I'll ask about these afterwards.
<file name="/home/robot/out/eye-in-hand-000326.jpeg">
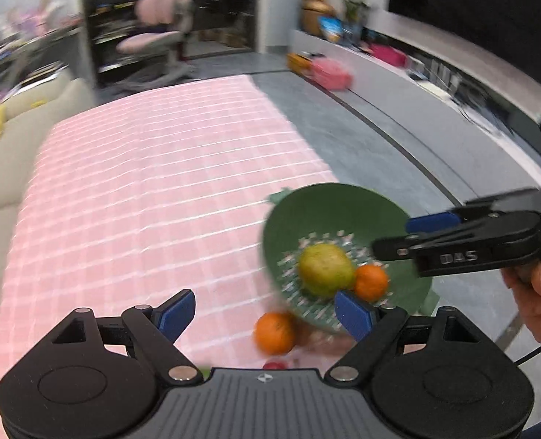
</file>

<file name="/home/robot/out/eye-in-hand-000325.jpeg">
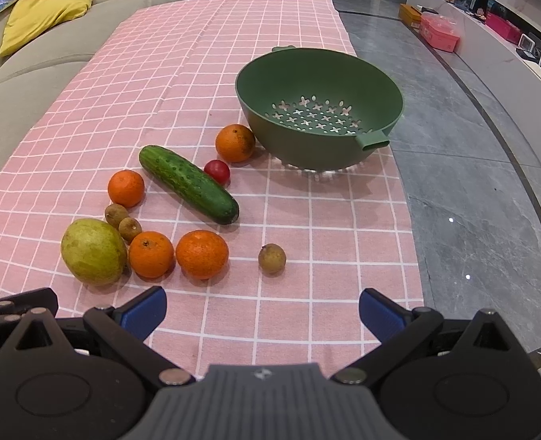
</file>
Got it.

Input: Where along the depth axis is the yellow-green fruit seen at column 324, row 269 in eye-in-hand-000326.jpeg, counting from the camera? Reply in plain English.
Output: The yellow-green fruit seen at column 324, row 269 in eye-in-hand-000326.jpeg sits 286 mm from the camera.
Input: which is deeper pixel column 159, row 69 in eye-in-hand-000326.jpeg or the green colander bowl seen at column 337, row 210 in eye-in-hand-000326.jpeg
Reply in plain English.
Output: When pixel column 159, row 69 in eye-in-hand-000326.jpeg and the green colander bowl seen at column 337, row 210 in eye-in-hand-000326.jpeg are compared by camera distance, the farther is pixel column 159, row 69 in eye-in-hand-000326.jpeg.
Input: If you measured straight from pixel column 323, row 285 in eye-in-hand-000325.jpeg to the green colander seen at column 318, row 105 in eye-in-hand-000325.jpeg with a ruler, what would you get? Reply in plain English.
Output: The green colander seen at column 318, row 105 in eye-in-hand-000325.jpeg lies at a distance from pixel column 323, row 285 in eye-in-hand-000325.jpeg of about 275 mm.
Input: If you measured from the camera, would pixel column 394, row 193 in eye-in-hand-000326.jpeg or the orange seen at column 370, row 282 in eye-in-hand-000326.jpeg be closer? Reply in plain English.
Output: Of the orange seen at column 370, row 282 in eye-in-hand-000326.jpeg and pixel column 394, row 193 in eye-in-hand-000326.jpeg, the one nearer the lens is the orange seen at column 370, row 282 in eye-in-hand-000326.jpeg.
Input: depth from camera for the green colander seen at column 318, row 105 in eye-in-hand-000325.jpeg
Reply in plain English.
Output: The green colander seen at column 318, row 105 in eye-in-hand-000325.jpeg sits 420 mm from the camera.
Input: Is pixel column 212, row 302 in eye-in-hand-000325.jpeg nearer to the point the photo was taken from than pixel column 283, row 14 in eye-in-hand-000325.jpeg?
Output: yes
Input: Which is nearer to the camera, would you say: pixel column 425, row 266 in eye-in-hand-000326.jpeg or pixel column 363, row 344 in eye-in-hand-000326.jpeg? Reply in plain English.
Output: Between pixel column 425, row 266 in eye-in-hand-000326.jpeg and pixel column 363, row 344 in eye-in-hand-000326.jpeg, the one more in the foreground is pixel column 363, row 344 in eye-in-hand-000326.jpeg.
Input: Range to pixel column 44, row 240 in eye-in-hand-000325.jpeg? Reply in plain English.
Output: Relative to the camera, pixel column 44, row 240 in eye-in-hand-000325.jpeg sits at a depth of 297 mm.
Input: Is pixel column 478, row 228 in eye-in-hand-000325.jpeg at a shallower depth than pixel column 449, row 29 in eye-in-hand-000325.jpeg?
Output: yes
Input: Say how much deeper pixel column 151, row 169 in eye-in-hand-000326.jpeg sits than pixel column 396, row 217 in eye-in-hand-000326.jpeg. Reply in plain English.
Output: The front-to-back separation from pixel column 396, row 217 in eye-in-hand-000326.jpeg back to pixel column 151, row 169 in eye-in-hand-000326.jpeg is 154 mm.
